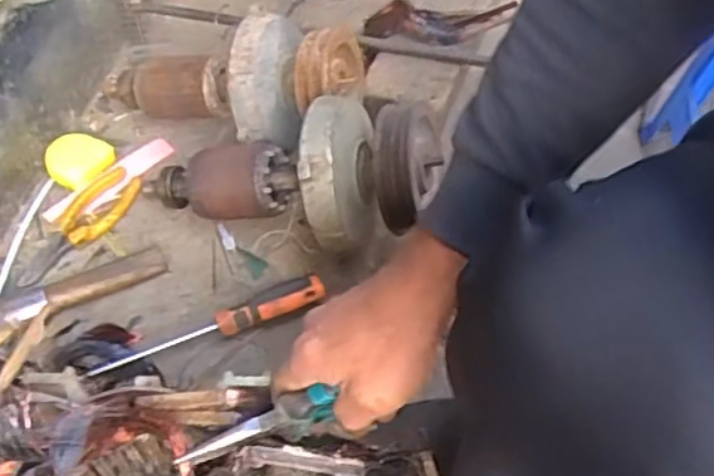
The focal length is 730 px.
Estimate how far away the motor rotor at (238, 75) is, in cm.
81.1
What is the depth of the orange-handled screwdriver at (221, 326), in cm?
68.5
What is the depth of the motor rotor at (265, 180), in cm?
70.8
